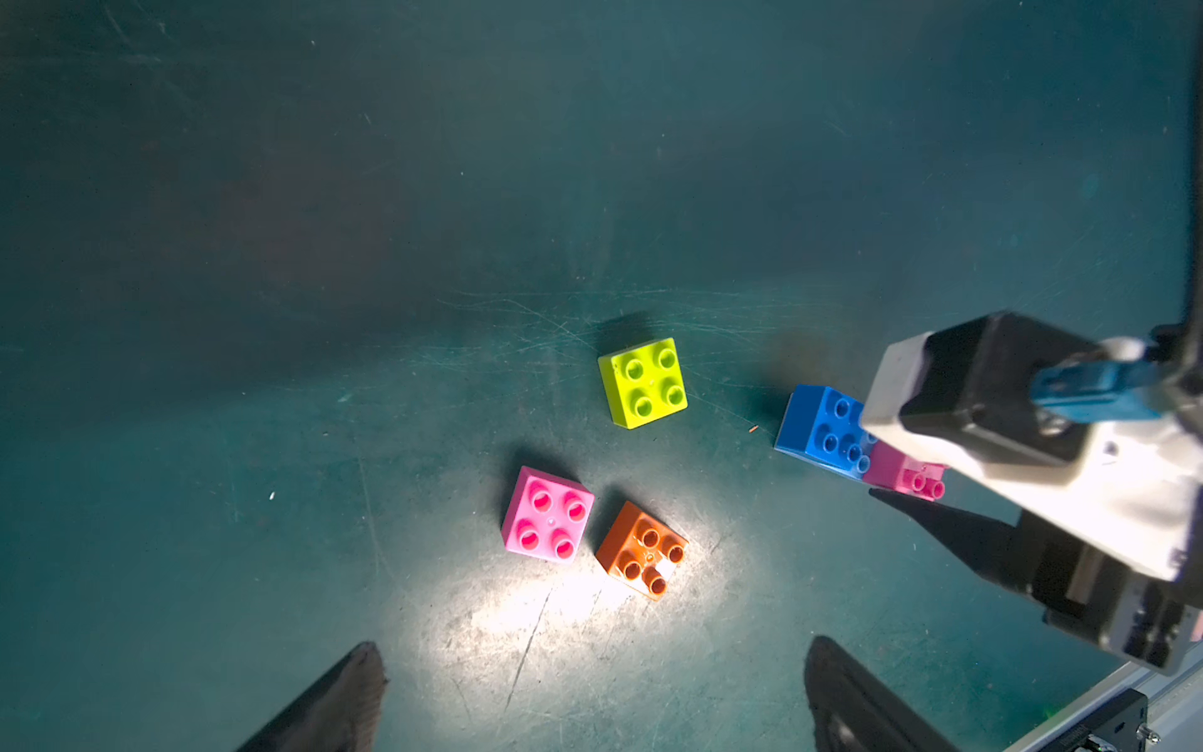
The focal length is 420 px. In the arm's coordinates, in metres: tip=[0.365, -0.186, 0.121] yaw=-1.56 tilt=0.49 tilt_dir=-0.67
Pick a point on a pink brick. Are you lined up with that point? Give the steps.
Pink brick: pixel (549, 514)
Going straight down, the gripper lands at: (532, 497)
Offset right in the image ≈ 0.008 m
Offset up in the image ≈ -0.009 m
Image right, in the arm's axes = (cos(yaw), sin(yaw)) = (cos(-1.56), sin(-1.56)) = (0.011, -1.000)
Image up, in the arm's axes = (-sin(yaw), cos(yaw)) = (1.000, 0.011)
Move = offset right × image right + offset up × image up = 0.008 × (0.011, -1.000) + (-0.009) × (1.000, 0.011) = (-0.009, -0.008) m
Goal = tip + move = (0.365, -0.186) + (-0.009, -0.008) = (0.356, -0.194) m
Distance to move = √((-0.009)² + (-0.008)²) = 0.012 m
Lined up (within 0.02 m)? 0.012 < 0.02, so yes
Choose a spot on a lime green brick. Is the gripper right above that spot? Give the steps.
Lime green brick: pixel (643, 381)
Going straight down, the gripper lands at: (532, 497)
Offset right in the image ≈ 0.050 m
Offset up in the image ≈ 0.043 m
Image right, in the arm's axes = (cos(yaw), sin(yaw)) = (cos(-1.56), sin(-1.56)) = (0.011, -1.000)
Image up, in the arm's axes = (-sin(yaw), cos(yaw)) = (1.000, 0.011)
Move = offset right × image right + offset up × image up = 0.050 × (0.011, -1.000) + 0.043 × (1.000, 0.011) = (0.044, -0.050) m
Goal = tip + move = (0.365, -0.186) + (0.044, -0.050) = (0.409, -0.236) m
Distance to move = √(0.044² + (-0.050)²) = 0.067 m
Lined up (within 0.02 m)? 0.067 ≥ 0.02, so no
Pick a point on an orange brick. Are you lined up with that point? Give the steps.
Orange brick: pixel (640, 549)
Going straight down, the gripper lands at: (532, 497)
Offset right in the image ≈ 0.051 m
Offset up in the image ≈ -0.030 m
Image right, in the arm's axes = (cos(yaw), sin(yaw)) = (cos(-1.56), sin(-1.56)) = (0.011, -1.000)
Image up, in the arm's axes = (-sin(yaw), cos(yaw)) = (1.000, 0.011)
Move = offset right × image right + offset up × image up = 0.051 × (0.011, -1.000) + (-0.030) × (1.000, 0.011) = (-0.029, -0.051) m
Goal = tip + move = (0.365, -0.186) + (-0.029, -0.051) = (0.336, -0.237) m
Distance to move = √((-0.029)² + (-0.051)²) = 0.059 m
Lined up (within 0.02 m)? 0.059 ≥ 0.02, so no
